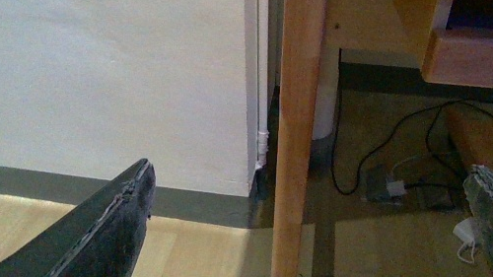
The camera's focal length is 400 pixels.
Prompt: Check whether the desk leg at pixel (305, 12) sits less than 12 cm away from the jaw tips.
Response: no

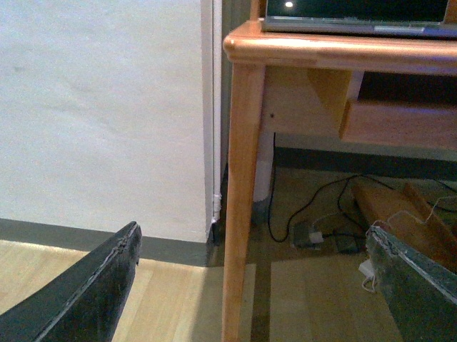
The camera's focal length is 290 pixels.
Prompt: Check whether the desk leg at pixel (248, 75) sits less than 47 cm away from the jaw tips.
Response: yes

